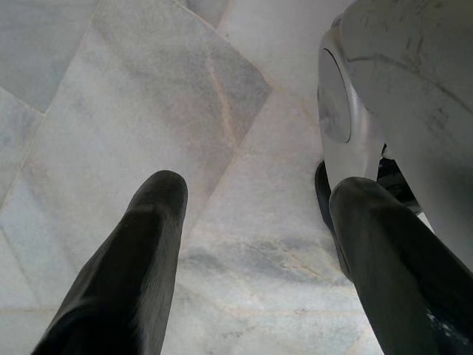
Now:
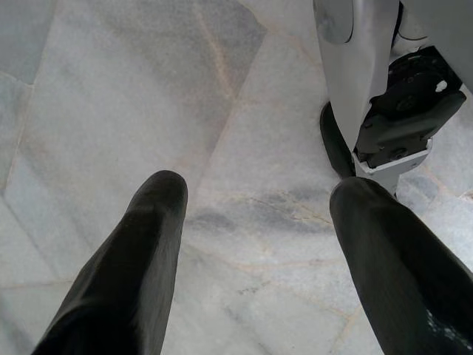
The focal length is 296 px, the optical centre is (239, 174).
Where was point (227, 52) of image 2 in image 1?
[233, 105]
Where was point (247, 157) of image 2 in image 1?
[243, 203]
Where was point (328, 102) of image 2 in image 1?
[323, 161]
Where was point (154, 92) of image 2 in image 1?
[161, 133]
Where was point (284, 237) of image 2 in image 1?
[273, 283]
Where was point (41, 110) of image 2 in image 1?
[49, 138]
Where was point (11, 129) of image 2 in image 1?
[16, 152]
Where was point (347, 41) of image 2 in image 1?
[346, 142]
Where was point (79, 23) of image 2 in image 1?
[98, 62]
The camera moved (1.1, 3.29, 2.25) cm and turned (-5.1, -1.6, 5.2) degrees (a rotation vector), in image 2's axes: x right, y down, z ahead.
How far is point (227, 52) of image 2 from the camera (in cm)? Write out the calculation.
Same point in image 1: (233, 105)
Lens distortion: small
With the camera's turn undone = (233, 105) rotated by (5.1, 1.6, -5.2) degrees = (234, 77)
Parallax in y = 77 - 52 = 25 px
Pixels from centre = 77 - 174 = -97 px
Depth = (focal length * move down - pixels from centre * move ahead) / parallax = (296 * 3.29 - (-97) * 2.25) / 25 = (973.84 - (-218.25)) / 25 = 1192.09 / 25 = 47.7 cm
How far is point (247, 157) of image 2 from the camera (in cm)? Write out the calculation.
Same point in image 1: (243, 203)
Lens distortion: small
With the camera's turn undone = (243, 203) rotated by (5.1, 1.6, -5.2) degrees = (253, 176)
Parallax in y = 176 - 157 = 19 px
Pixels from centre = 176 - 174 = 2 px
Depth = (focal length * move down - pixels from centre * move ahead) / parallax = (296 * 3.29 - 2 * 2.25) / 19 = (973.84 - 4.5) / 19 = 969.34 / 19 = 51.0 cm
